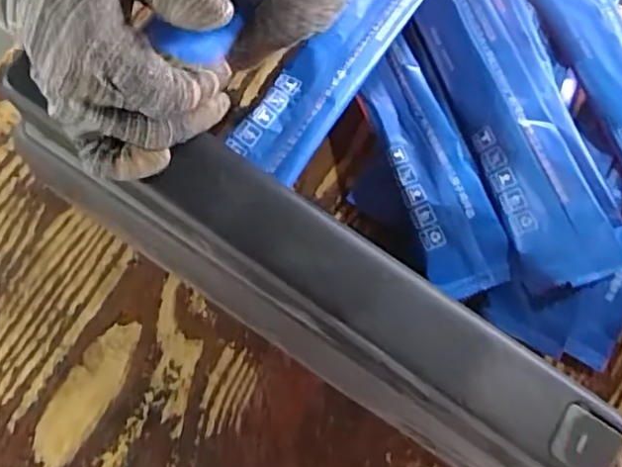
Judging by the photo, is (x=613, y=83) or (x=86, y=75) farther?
(x=613, y=83)

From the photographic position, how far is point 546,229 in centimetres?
40.7

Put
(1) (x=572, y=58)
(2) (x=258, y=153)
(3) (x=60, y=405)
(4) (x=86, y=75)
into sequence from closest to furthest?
(4) (x=86, y=75) → (2) (x=258, y=153) → (3) (x=60, y=405) → (1) (x=572, y=58)

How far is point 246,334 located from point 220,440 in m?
0.07

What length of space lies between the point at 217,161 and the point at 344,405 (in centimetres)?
20.5

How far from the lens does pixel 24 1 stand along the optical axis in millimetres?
276

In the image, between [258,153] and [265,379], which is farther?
[265,379]

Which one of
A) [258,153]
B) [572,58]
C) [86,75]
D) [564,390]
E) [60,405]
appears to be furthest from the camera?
[572,58]

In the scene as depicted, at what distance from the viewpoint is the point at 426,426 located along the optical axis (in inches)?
14.99

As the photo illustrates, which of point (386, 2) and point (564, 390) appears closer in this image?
point (564, 390)

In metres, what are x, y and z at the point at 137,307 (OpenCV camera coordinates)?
(-0.128, 0.054, 0.443)

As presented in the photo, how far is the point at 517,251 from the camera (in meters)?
0.41

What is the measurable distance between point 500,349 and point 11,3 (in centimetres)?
29.9

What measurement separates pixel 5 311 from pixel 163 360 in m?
0.12

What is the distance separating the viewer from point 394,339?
30.8 cm

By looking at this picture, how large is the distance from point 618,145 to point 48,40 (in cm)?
39.7

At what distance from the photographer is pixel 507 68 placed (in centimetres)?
43.2

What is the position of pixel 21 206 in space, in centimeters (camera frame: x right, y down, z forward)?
(-22.3, -2.1, 45.0)

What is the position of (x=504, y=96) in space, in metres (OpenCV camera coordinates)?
(0.135, -0.096, 0.427)

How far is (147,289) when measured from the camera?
0.45 meters

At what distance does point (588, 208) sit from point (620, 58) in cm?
15.3

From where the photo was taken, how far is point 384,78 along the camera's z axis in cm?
45.4

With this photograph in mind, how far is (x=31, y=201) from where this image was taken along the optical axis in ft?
1.48
